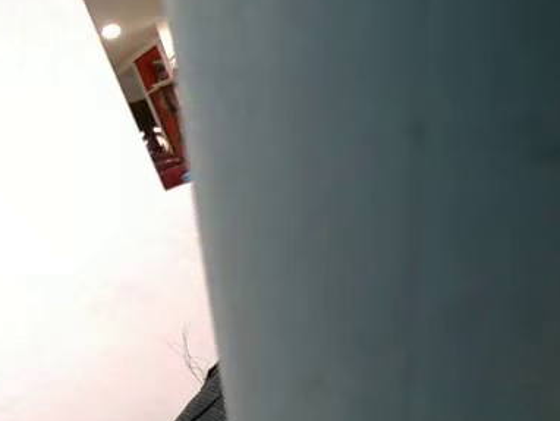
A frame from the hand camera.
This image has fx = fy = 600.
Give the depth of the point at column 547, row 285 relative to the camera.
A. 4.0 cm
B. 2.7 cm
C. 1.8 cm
A. 4.0 cm
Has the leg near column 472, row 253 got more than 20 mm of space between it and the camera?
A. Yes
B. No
A. Yes
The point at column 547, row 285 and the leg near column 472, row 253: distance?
0.6 cm
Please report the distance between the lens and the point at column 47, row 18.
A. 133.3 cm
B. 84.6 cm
B. 84.6 cm
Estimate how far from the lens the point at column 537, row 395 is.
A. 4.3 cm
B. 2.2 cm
A. 4.3 cm
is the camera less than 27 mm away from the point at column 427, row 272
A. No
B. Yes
A. No
